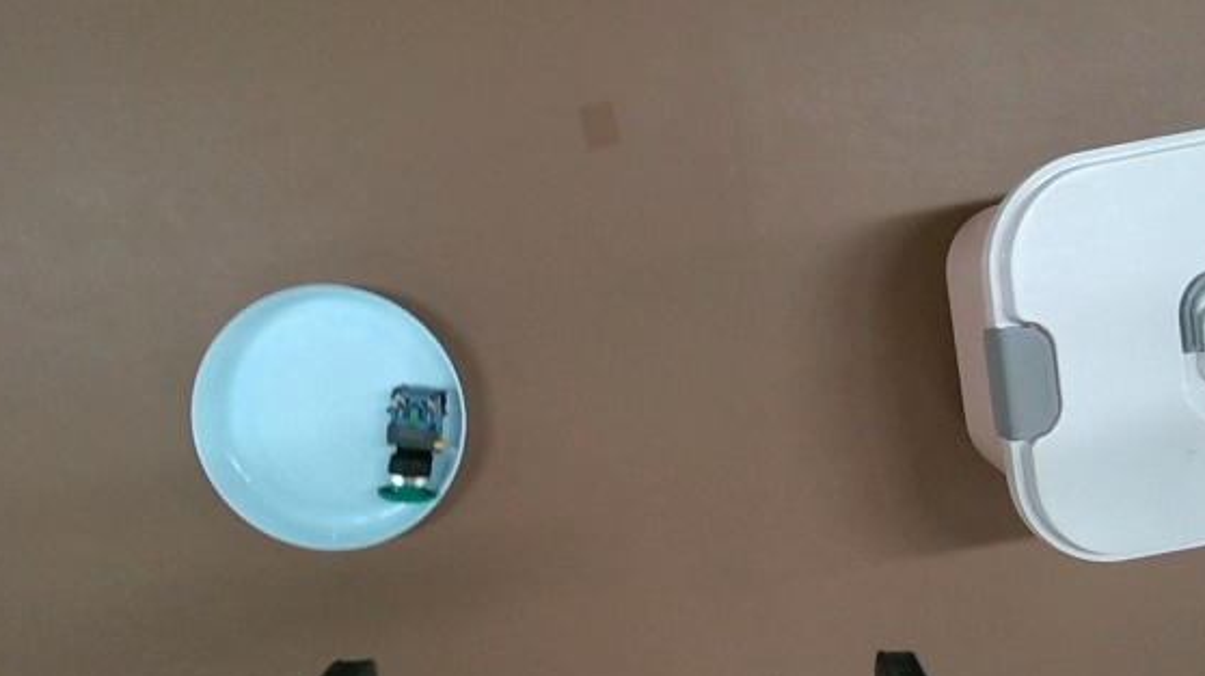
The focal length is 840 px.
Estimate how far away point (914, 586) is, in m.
0.639
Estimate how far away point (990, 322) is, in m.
0.477
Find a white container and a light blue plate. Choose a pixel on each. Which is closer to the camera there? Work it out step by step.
White container: at (1160, 299), depth ~ 46.8 cm
Light blue plate: at (296, 381), depth ~ 58.7 cm
Depths: 46.8 < 58.7
Closer to the camera: white container
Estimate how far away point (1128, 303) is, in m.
0.467
